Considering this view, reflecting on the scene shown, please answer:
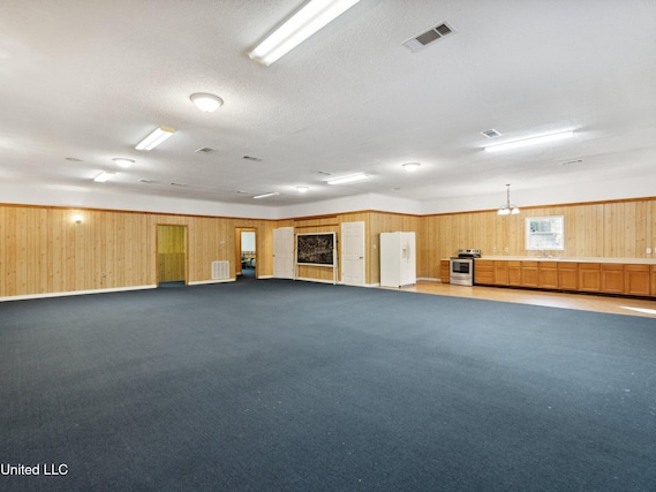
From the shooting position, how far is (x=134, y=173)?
724 cm

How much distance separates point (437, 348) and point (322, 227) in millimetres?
8176

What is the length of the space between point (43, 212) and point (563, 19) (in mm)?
11191

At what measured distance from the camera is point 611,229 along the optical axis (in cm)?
810

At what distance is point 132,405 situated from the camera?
2740 mm

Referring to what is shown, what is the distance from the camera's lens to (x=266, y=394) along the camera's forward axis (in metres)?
2.87

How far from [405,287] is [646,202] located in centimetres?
618

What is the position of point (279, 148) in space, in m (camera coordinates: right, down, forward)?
(-0.79, -1.61, 5.40)

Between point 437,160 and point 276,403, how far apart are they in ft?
17.0

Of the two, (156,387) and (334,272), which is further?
(334,272)

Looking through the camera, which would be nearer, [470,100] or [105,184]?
[470,100]

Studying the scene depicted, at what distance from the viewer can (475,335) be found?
4.53 m

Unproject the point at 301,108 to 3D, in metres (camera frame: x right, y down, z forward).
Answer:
(-0.30, -1.61, 3.85)

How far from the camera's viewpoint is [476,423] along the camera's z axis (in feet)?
7.70

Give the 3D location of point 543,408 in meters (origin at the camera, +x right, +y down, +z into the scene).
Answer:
(1.71, 1.29, 2.55)

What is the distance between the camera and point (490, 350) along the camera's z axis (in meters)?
3.90

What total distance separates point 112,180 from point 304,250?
6308mm

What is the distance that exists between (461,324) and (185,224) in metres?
9.40

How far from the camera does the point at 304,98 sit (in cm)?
357

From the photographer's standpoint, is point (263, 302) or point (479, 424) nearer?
point (479, 424)

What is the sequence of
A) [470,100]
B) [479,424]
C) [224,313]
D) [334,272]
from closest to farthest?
[479,424] < [470,100] < [224,313] < [334,272]

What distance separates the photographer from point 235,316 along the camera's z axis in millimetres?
6000

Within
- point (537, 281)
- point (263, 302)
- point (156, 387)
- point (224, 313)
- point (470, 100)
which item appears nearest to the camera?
point (156, 387)
